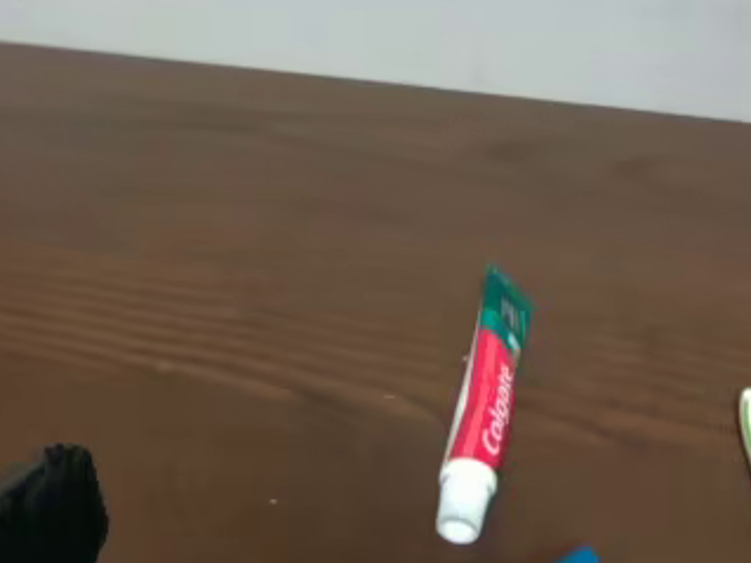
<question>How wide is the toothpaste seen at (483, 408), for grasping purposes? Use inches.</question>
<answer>~0.9 in</answer>
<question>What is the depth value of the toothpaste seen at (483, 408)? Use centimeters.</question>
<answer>~30.5 cm</answer>
